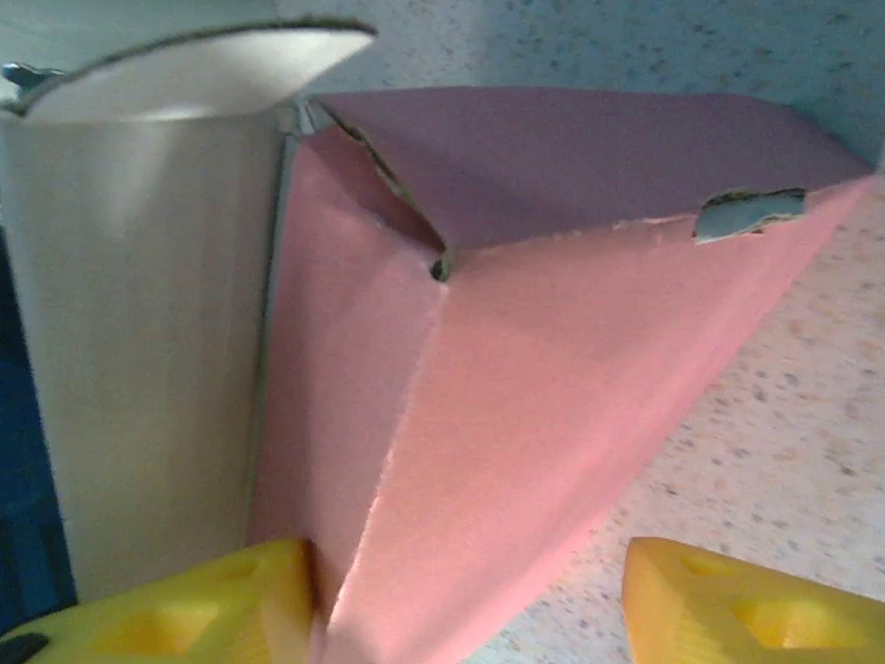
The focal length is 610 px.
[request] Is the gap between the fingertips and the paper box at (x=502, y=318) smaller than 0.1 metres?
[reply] Yep.
